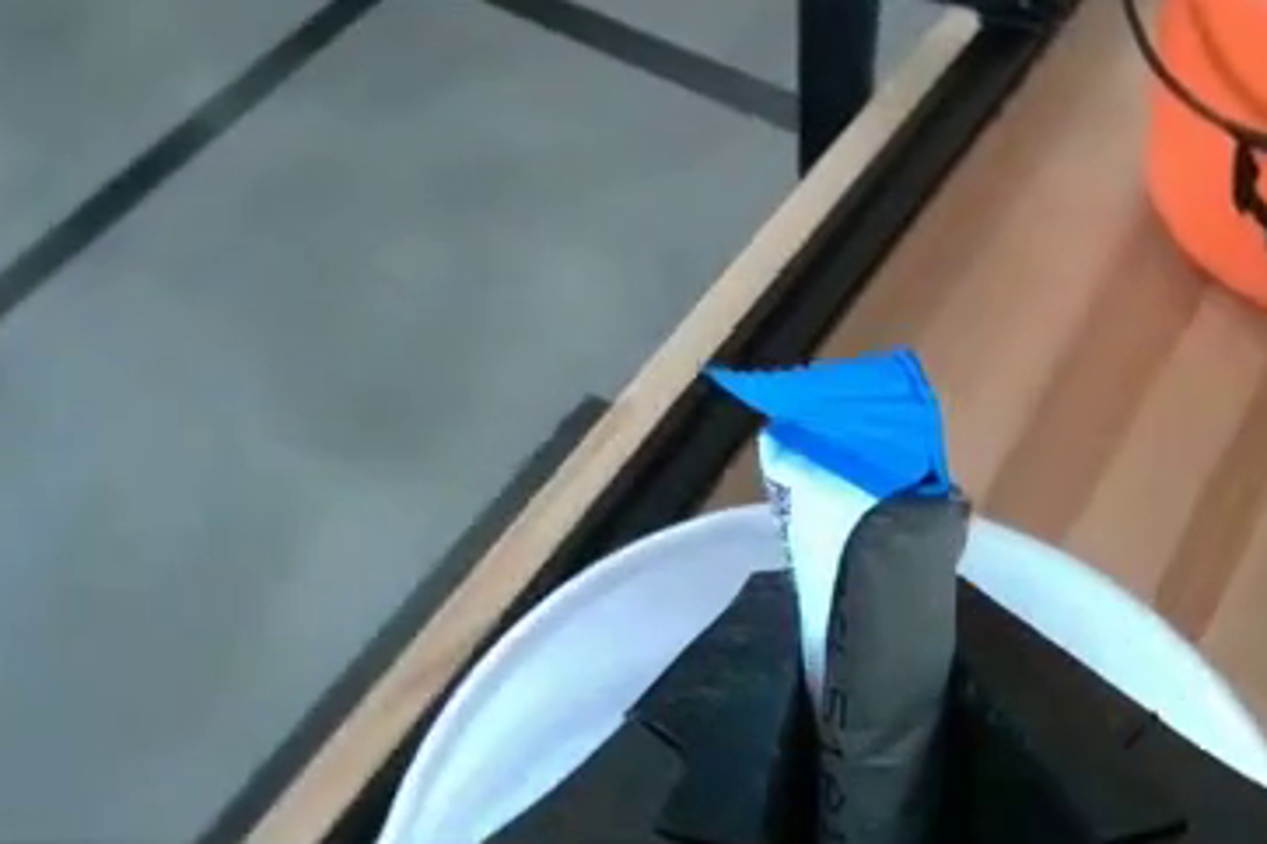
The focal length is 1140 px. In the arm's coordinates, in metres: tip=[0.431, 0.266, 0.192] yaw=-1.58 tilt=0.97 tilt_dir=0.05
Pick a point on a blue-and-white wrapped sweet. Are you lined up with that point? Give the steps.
Blue-and-white wrapped sweet: pixel (866, 548)
Spot straight below the gripper: (864, 634)
Error right in the picture ≈ 0.000 m
Error up in the picture ≈ -0.008 m (as if seen from straight overhead; perspective puts the point's pixel above the landing spot)
Picture right, in the arm's axes = (cos(yaw), sin(yaw)) = (cos(-1.58), sin(-1.58)) = (-0.009, -1.000)
Picture up, in the arm's axes = (-sin(yaw), cos(yaw)) = (1.000, -0.009)
Move = error right · picture right + error up · picture up = 0.000 · (-0.009, -1.000) + (-0.008) · (1.000, -0.009) = (-0.008, 0.000) m
New position = tip + move = (0.431, 0.266) + (-0.008, 0.000) = (0.423, 0.266) m
Length of the move = √((-0.008)² + 0.000²) = 0.008 m
Lined up (within 0.02 m)? 0.008 < 0.02, so yes
